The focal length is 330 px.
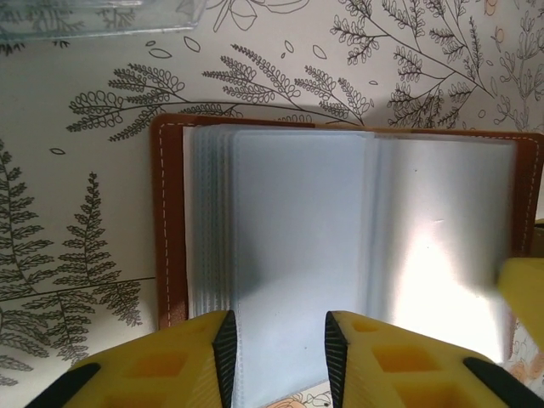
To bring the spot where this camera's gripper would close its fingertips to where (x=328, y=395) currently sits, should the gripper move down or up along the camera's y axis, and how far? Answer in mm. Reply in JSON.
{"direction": "down", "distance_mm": 55}

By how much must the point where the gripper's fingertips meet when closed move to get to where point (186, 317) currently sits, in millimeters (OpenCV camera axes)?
(-31, 3, 15)

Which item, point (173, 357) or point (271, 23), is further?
point (271, 23)

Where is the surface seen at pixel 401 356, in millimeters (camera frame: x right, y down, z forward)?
(27, 33, 71)

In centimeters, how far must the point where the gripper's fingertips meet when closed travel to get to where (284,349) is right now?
2.9

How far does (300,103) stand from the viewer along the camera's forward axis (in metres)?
0.122

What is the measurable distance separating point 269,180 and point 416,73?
9.6 cm

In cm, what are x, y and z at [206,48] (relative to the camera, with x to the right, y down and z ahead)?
(-2.1, -4.8, 10.2)

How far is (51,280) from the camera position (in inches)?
3.62

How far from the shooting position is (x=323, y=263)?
118mm

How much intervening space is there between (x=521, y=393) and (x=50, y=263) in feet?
0.362

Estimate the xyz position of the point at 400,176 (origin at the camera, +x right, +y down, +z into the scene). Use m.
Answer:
(0.048, -0.011, 0.125)

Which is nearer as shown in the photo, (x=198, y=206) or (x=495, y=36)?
(x=198, y=206)

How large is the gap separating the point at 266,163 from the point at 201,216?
25mm

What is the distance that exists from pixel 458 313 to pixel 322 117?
0.328 ft

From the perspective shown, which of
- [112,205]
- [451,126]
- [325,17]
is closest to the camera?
[112,205]

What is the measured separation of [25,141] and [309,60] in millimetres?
93

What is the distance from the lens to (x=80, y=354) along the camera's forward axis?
0.323ft

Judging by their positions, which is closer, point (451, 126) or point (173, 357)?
point (173, 357)

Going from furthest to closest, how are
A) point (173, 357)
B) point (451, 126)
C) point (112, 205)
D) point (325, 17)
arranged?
1. point (451, 126)
2. point (325, 17)
3. point (112, 205)
4. point (173, 357)

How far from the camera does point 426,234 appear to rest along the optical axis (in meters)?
0.131

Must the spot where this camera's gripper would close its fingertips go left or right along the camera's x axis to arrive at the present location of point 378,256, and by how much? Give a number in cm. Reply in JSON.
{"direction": "right", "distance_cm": 4.0}

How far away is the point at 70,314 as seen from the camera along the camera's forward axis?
0.096m

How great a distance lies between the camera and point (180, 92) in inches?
3.96

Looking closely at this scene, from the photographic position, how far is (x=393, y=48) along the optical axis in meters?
0.140

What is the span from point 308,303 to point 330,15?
0.106 m

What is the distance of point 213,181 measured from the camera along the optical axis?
9.9 cm
